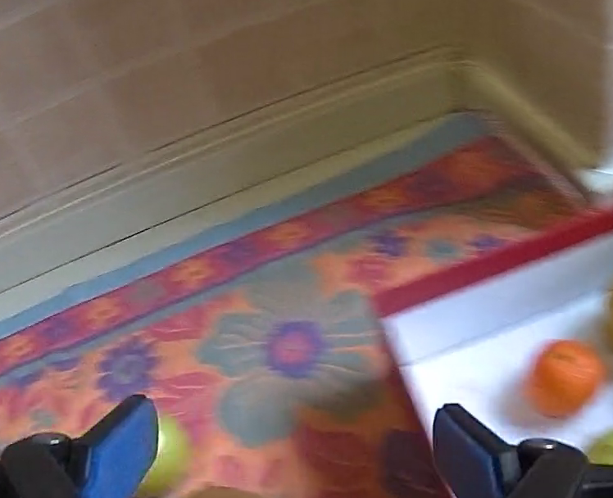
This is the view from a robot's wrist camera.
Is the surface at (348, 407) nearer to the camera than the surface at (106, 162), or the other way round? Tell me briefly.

The surface at (348, 407), by the look of it.

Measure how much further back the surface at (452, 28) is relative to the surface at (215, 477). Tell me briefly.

Around 0.17 m deeper.

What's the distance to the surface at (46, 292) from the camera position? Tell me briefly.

Looks like 0.48 m.

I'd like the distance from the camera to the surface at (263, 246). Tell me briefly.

About 0.45 m.

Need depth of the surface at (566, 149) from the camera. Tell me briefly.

I'd say 0.39 m.

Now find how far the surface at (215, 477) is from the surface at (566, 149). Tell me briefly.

Roughly 0.31 m in a straight line.

